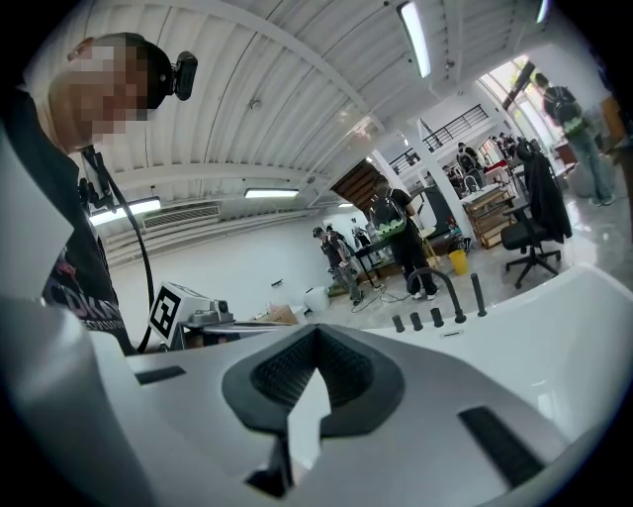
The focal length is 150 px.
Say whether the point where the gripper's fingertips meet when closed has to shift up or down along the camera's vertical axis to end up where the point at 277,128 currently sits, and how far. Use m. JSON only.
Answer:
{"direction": "up", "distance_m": 1.655}

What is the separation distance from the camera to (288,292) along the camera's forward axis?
344.7 cm

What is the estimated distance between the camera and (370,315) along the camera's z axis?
1.99 meters

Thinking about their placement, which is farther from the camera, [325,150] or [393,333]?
[325,150]

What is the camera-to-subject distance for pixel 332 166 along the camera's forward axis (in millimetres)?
3136

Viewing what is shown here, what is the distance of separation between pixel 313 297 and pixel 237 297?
1647 millimetres

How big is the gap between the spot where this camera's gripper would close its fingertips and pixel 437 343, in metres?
0.70

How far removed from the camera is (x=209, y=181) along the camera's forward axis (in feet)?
5.99

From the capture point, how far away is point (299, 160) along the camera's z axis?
2462mm

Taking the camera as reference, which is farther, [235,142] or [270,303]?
[270,303]

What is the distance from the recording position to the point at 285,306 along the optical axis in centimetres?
250.6

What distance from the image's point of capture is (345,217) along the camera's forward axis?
4986 mm

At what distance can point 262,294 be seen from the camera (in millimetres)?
3063

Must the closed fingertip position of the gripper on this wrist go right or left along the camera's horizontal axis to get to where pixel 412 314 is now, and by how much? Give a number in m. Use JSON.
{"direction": "right", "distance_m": 0.466}

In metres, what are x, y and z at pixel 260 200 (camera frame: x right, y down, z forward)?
(-1.186, -1.093, 3.047)

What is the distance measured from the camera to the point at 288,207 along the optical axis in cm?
399.6

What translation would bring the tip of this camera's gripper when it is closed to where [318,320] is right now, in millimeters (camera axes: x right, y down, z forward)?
(77, 1343, 2753)

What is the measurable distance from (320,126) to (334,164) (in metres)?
1.27

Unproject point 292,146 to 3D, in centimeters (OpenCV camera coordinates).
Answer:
(-36.2, -163.7, 204.7)

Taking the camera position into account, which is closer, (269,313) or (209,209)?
(209,209)

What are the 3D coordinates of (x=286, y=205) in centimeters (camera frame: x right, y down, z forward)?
(-78.0, -121.9, 387.5)

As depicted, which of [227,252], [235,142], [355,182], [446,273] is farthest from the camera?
[355,182]

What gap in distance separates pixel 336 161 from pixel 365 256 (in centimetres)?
222.4

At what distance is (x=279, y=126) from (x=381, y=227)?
1.79 metres

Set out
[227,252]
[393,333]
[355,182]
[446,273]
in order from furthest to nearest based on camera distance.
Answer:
[355,182] > [227,252] > [446,273] > [393,333]

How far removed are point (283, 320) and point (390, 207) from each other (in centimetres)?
223.8

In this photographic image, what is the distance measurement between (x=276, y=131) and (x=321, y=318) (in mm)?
3253
